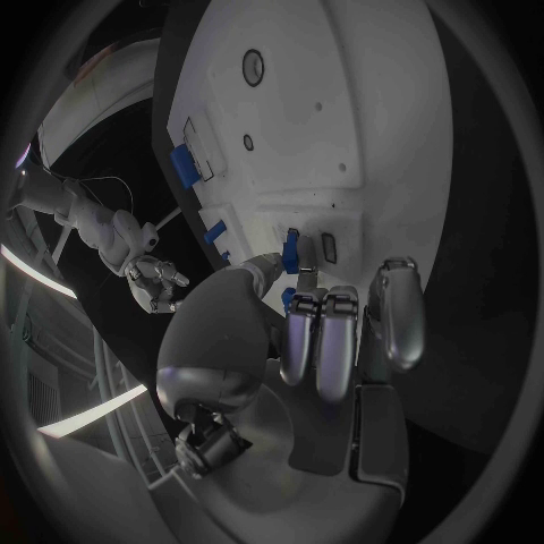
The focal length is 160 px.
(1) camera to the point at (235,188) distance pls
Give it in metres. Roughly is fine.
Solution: Close to 0.19 metres.
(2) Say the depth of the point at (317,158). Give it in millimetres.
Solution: Estimated at 87 millimetres.
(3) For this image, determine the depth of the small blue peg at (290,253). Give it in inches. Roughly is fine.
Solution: It's about 5 inches away.
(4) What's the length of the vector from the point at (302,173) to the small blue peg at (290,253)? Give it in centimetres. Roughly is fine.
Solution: The distance is about 5 centimetres.
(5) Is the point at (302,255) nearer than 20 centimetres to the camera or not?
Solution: yep
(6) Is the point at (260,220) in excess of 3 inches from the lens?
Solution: yep
